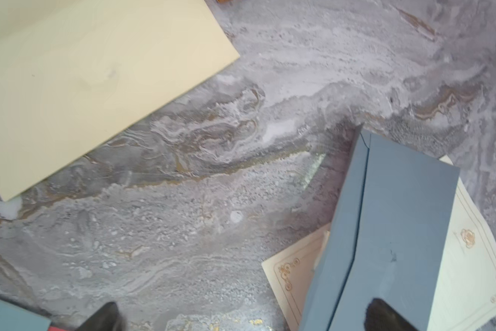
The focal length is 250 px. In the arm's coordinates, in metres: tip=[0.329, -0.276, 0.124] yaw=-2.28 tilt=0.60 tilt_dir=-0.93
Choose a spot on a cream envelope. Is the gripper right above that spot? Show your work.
Cream envelope: pixel (74, 57)
Spot straight below the gripper: (223, 250)
Gap right in the picture ≈ -0.127 m
Gap up in the picture ≈ 0.152 m
Picture right, in the arm's axes = (cos(yaw), sin(yaw)) = (cos(-2.28), sin(-2.28)) = (-0.651, -0.759)
Picture up, in the arm's axes = (-sin(yaw), cos(yaw)) = (0.759, -0.651)
Move = gap right × picture right + gap up × picture up = -0.127 × (-0.651, -0.759) + 0.152 × (0.759, -0.651) = (0.198, -0.003) m
Goal = tip + move = (0.329, -0.276) + (0.198, -0.003) = (0.527, -0.279) m
Length of the move = √(0.198² + (-0.003)²) = 0.198 m
Lined up (within 0.02 m)? 0.198 ≥ 0.02, so no
